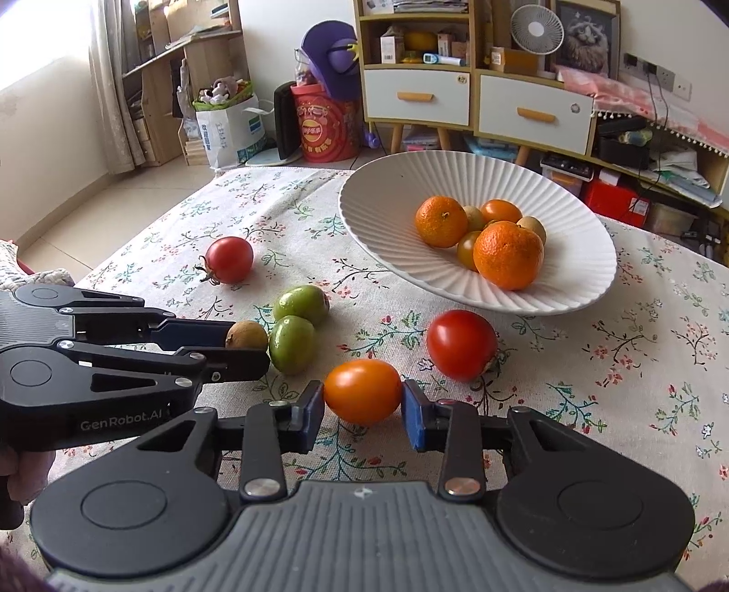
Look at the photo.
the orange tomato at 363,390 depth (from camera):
12.8 cm
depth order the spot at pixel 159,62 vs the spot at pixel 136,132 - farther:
The spot at pixel 136,132
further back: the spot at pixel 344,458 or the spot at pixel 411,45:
The spot at pixel 411,45
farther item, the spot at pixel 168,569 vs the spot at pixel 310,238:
The spot at pixel 310,238
